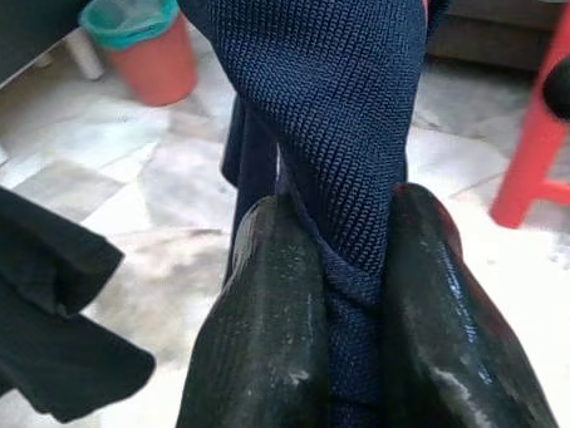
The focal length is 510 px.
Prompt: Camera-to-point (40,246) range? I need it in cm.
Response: 47.6 cm

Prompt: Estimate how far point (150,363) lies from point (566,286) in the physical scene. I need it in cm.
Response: 70.6 cm

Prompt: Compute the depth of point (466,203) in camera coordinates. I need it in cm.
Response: 101.1 cm

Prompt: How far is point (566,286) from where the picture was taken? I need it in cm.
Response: 88.5 cm

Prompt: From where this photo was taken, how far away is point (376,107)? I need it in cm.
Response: 7.2 cm

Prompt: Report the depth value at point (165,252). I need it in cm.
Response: 104.0 cm

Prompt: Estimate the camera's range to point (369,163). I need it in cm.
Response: 7.1 cm

